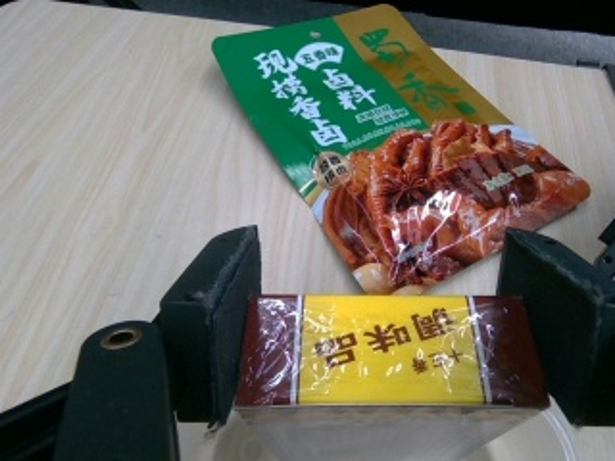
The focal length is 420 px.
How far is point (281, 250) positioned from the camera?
24.0 cm

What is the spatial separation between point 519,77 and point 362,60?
0.13 m

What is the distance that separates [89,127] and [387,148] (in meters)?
0.20

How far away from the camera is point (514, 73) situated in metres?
0.32

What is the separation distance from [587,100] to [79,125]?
1.210ft

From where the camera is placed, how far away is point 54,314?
22.5cm

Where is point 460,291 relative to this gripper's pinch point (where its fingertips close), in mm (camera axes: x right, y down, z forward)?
(64, 26, 110)

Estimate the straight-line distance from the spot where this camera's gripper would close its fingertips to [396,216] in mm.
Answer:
126

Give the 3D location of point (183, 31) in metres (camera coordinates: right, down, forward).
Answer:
(-0.101, -0.164, 0.353)

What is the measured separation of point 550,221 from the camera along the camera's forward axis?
0.792ft

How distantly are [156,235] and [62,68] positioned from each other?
0.18 meters

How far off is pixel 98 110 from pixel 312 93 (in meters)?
0.15

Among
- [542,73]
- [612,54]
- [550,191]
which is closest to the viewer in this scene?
[550,191]

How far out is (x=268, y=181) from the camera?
266 mm

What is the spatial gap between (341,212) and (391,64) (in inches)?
5.60

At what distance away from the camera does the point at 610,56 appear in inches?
52.13

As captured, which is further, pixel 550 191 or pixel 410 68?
pixel 410 68

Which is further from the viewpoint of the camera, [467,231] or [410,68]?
[410,68]

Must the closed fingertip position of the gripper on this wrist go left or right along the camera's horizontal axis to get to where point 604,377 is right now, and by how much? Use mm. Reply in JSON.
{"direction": "right", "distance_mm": 28}

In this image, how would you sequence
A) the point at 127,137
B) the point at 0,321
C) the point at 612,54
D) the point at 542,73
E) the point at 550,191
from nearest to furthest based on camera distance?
the point at 0,321 → the point at 550,191 → the point at 127,137 → the point at 542,73 → the point at 612,54

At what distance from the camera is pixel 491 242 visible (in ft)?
0.75

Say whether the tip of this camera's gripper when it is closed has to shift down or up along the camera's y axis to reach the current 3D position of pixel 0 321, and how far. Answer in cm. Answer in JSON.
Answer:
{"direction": "down", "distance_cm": 3.9}

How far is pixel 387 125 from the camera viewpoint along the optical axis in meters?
0.28

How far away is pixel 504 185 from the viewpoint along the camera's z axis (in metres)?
0.25

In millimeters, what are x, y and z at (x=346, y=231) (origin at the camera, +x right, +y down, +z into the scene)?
(23, 1, 236)

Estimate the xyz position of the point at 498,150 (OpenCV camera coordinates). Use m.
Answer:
(0.126, -0.052, 0.264)

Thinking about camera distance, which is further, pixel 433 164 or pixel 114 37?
pixel 114 37
